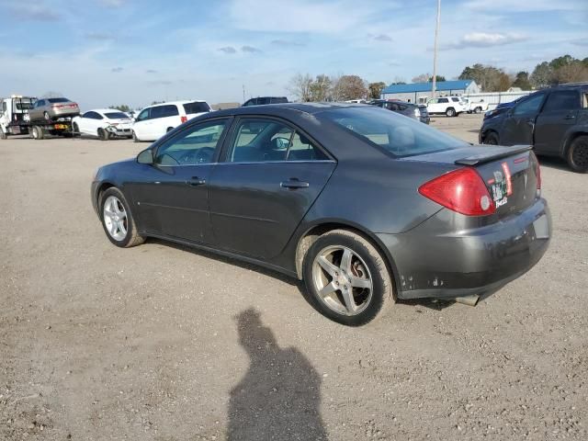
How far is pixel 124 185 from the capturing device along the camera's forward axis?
5145 millimetres

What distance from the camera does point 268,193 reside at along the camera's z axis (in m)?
3.67

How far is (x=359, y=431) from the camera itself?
7.90 ft

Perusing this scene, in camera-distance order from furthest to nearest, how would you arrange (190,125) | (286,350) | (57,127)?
(57,127), (190,125), (286,350)

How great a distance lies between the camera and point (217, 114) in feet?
14.2

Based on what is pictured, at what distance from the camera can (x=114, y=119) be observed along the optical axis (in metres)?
24.3

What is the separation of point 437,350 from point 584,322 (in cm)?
116

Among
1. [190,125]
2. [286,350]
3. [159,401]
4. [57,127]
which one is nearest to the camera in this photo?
[159,401]

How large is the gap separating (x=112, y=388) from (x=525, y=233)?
2.80m

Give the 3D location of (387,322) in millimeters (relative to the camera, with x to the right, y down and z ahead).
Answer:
(693, 762, 3512)

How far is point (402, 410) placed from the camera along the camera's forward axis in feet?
8.39

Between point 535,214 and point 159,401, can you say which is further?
point 535,214

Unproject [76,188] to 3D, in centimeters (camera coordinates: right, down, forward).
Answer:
(-456, -67, 991)

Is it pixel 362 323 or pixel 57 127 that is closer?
pixel 362 323

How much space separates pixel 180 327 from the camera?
141 inches

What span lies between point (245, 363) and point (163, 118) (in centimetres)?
1810

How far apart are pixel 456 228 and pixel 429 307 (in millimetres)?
1068

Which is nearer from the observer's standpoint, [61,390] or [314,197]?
[61,390]

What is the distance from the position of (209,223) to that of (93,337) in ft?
4.40

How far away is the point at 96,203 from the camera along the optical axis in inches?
225

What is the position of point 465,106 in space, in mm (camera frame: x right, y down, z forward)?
(15898, -10613, 43812)

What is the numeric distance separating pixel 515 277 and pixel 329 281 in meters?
1.29

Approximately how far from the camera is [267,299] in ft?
13.1
